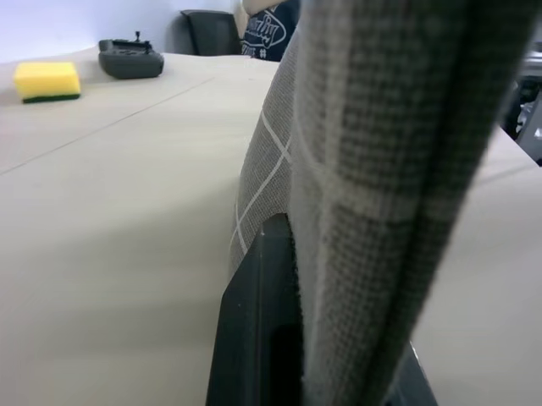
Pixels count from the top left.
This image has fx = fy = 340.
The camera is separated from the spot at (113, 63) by 448 millimetres.
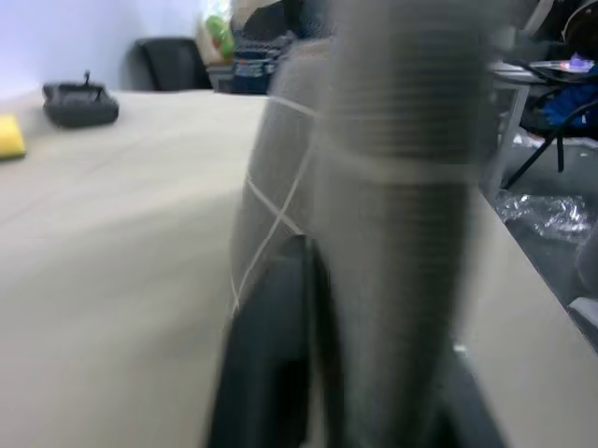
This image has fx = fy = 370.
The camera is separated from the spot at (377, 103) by 62 millimetres.
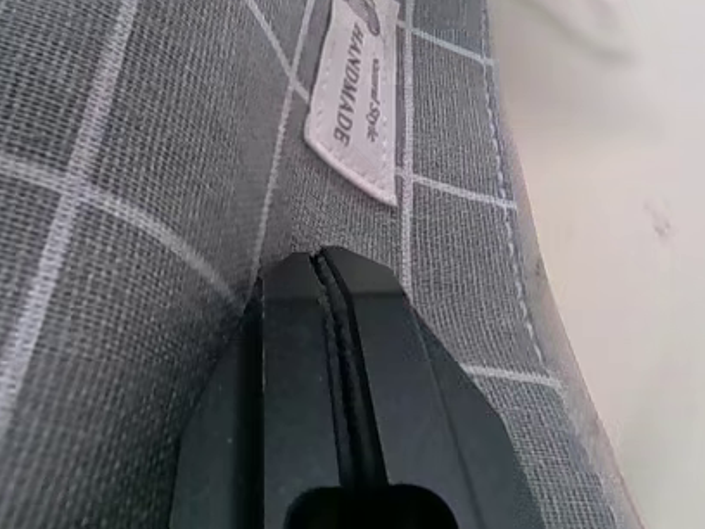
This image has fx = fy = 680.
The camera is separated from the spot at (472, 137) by 135 millimetres.
